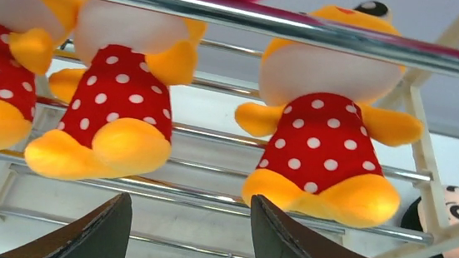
> Placing cropped thumbnails of the red dotted dress at (320, 146) and the doll at (6, 26) side by side in their original left-to-right order, which would be at the right end, the doll at (6, 26) or the red dotted dress at (320, 146)?
the red dotted dress
> After a pan to centre the toy at (113, 133) that stops halfway, on which side of centre does the toy at (113, 133) remain, right or left?
left
> A person stands across from the camera looking straight at it. To that person, is the doll at (6, 26) on the left or right side of the red dotted dress at (320, 146)?
right
